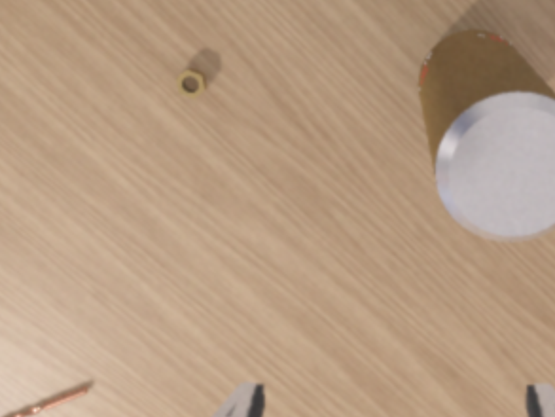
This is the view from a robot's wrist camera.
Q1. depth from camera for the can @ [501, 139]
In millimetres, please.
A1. 236 mm

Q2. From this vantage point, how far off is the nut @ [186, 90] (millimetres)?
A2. 379 mm

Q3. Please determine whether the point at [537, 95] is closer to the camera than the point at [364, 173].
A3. Yes

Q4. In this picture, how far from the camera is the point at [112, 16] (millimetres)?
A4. 375 mm

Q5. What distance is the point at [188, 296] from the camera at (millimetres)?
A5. 429 mm

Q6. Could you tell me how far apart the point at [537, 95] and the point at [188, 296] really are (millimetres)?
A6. 249 mm

